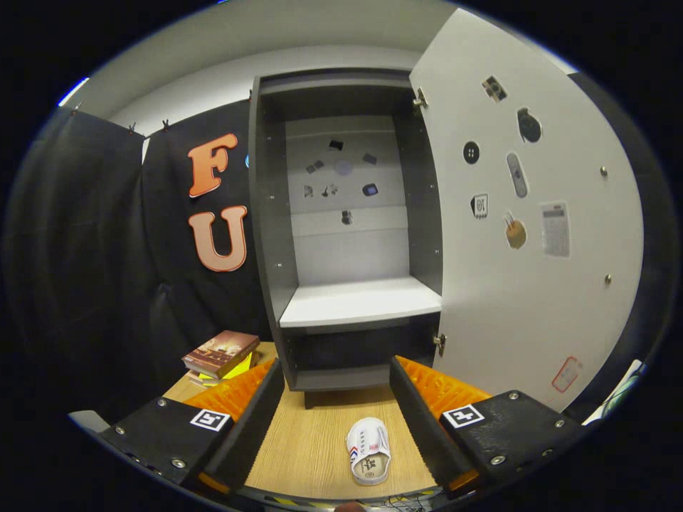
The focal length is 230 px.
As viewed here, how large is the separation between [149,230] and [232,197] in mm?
461

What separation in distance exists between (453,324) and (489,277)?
0.157 meters

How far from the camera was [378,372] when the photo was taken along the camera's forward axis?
1.609ft

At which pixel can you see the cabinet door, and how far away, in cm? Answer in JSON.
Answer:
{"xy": [531, 235], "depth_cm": 19.1}

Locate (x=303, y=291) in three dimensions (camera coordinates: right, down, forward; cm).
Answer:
(-10.3, 11.2, 62.1)

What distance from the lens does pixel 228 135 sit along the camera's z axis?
78.2 centimetres

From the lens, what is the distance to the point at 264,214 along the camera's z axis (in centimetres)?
40.0

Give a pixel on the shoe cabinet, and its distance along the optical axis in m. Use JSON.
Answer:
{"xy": [346, 235], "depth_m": 0.688}

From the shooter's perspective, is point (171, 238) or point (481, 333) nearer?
point (481, 333)

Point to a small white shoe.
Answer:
[369,451]

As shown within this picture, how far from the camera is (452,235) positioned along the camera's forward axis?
0.377 meters

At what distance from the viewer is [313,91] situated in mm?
410

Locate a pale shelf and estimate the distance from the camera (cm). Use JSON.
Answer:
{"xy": [359, 303], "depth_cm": 50.0}

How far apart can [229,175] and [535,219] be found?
96.7 centimetres

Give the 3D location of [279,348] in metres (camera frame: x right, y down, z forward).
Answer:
(-0.125, 0.211, 0.423)

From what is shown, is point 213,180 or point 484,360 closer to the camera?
point 484,360

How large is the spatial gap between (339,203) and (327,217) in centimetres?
5.8

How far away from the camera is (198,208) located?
0.838 meters

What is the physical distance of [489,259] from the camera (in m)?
0.276

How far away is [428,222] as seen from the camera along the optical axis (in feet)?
1.719

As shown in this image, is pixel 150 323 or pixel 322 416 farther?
pixel 150 323
